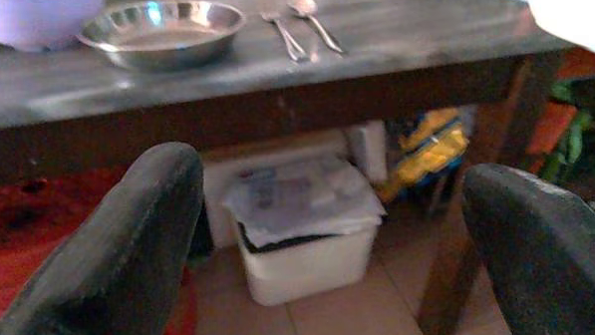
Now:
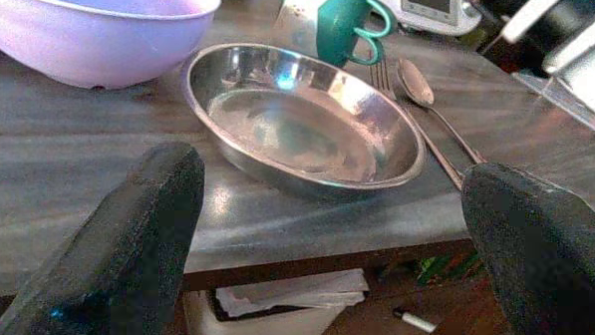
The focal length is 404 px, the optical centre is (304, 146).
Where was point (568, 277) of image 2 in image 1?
on the gripper
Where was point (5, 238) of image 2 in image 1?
out of view
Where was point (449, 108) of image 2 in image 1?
[338, 14]
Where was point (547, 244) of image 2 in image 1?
on the gripper
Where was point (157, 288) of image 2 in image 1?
on the gripper
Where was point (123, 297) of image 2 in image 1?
on the gripper
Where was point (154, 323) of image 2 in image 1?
on the gripper
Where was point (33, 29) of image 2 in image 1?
out of view
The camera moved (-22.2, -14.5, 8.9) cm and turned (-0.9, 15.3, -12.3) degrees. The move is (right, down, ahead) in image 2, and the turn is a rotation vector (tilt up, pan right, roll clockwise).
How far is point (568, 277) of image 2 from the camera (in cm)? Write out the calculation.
Match in image 1: it moves with the camera, so can't triangulate
Depth by eye ≈ 6.5 cm
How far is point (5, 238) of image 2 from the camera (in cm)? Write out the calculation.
Match in image 1: out of view, so can't triangulate
Depth by eye ≈ 15.8 cm
